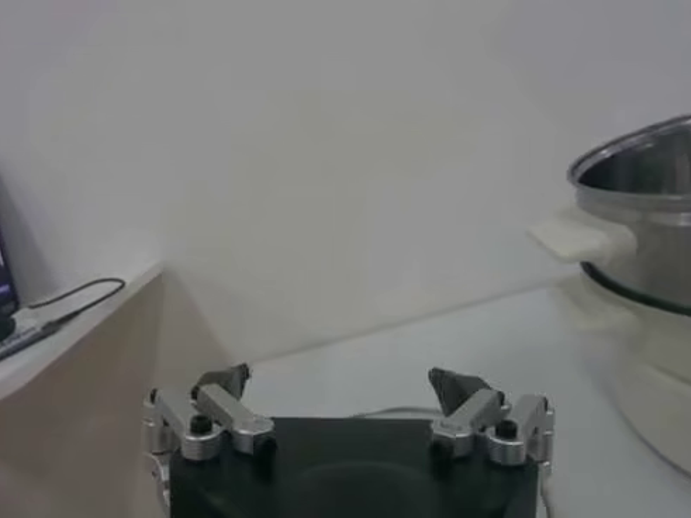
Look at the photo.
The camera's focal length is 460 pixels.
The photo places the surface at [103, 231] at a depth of 0.699 m.
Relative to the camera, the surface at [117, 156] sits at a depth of 0.665 m.
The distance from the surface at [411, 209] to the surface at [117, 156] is 0.438 m.
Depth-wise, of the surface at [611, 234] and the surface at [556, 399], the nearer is the surface at [611, 234].
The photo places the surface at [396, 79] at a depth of 0.623 m.
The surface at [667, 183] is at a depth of 0.435 m.
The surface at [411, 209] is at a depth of 0.671 m.
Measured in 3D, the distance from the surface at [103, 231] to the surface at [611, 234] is 0.675 m.
